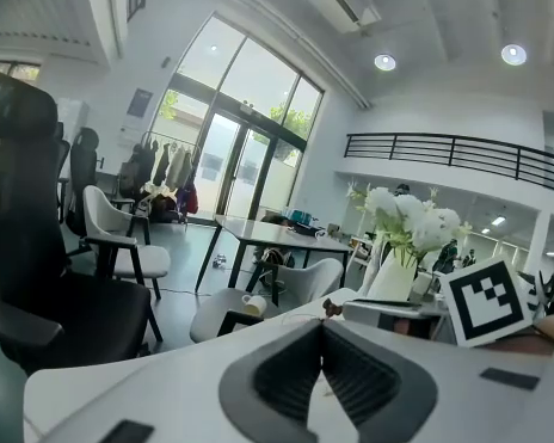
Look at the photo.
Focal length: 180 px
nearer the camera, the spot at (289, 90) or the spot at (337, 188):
The spot at (289, 90)
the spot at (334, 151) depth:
5.0 m
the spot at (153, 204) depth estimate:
2.9 m
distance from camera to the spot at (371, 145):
4.4 m
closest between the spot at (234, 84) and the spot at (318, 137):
The spot at (234, 84)
